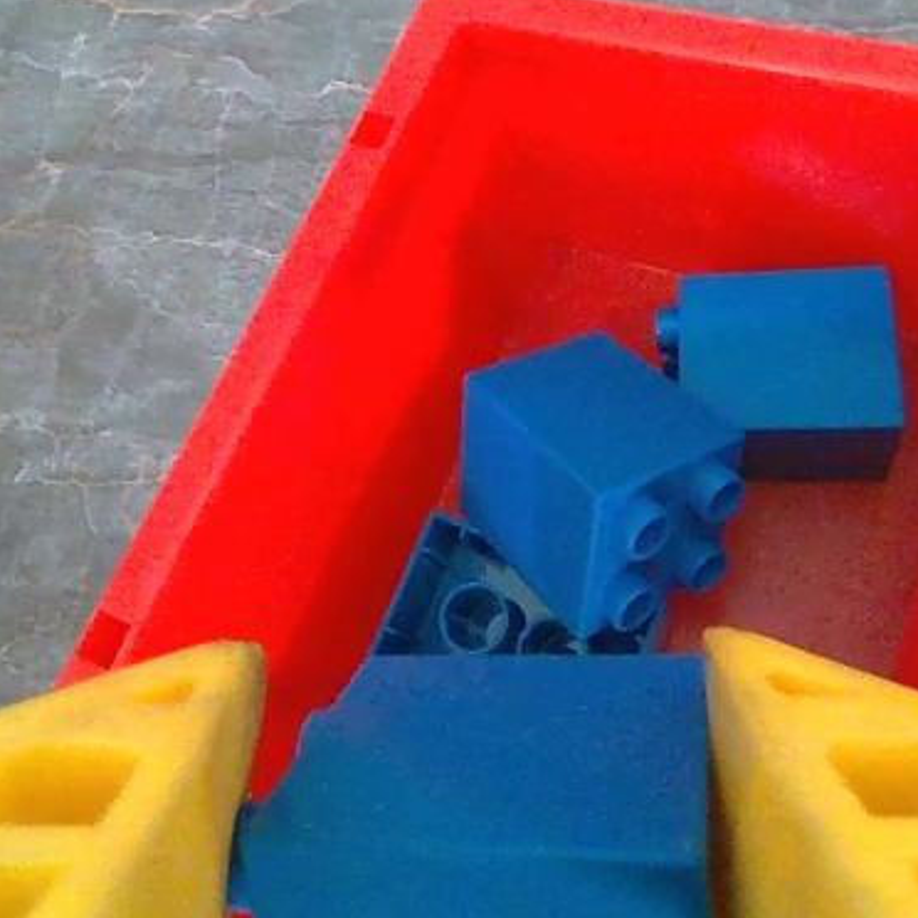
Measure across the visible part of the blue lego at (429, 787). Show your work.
Actual size ≈ 3.8 cm
Opposite edges: (277, 787), (707, 787)
Size in the image = 707 - 277 = 430 px
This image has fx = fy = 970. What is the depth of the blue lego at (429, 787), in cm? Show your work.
Depth = focal length · actual size / size in the image = 970 · 3.8 / 430 = 8.6 cm
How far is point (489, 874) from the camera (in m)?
0.076
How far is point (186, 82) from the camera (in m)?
0.295
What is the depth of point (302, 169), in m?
0.268
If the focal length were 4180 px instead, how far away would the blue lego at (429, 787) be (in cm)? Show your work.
Depth = focal length · actual size / size in the image = 4180 · 3.8 / 430 = 36.9 cm
